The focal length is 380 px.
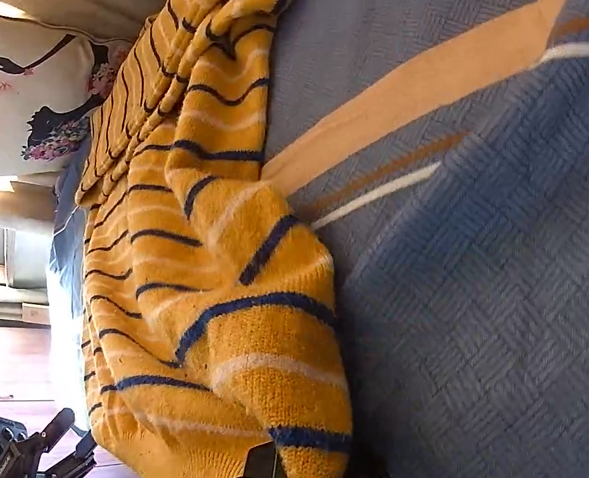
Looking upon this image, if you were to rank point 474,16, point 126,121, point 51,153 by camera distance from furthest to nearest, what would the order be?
1. point 51,153
2. point 126,121
3. point 474,16

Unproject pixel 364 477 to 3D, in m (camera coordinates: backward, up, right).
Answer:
(-0.079, -0.058, 0.017)

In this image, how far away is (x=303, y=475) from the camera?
3.08 inches

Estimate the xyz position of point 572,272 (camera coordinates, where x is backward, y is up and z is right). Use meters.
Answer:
(-0.069, -0.004, 0.063)

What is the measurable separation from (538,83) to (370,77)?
71 mm

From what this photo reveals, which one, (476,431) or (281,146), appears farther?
(281,146)

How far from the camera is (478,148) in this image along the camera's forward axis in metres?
0.081

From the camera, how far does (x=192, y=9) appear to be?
212mm

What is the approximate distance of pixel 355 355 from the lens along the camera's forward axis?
0.369 ft

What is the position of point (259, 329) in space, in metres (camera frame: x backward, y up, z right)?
(-0.105, -0.026, -0.010)

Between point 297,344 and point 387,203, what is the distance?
0.049 m

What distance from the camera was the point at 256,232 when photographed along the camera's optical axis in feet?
0.443

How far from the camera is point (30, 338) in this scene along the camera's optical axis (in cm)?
158.0

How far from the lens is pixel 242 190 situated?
5.87 inches

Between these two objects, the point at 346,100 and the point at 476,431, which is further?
the point at 346,100

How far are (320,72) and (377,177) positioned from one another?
6.6 centimetres

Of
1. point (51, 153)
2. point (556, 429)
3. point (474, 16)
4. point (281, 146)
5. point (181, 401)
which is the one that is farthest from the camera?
point (51, 153)

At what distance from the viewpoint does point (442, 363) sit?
0.091 metres

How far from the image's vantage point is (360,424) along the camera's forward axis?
10.9 cm

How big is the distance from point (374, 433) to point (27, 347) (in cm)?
207.4

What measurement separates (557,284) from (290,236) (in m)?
0.085

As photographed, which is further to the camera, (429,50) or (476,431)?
(429,50)

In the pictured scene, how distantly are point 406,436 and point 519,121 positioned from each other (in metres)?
0.091
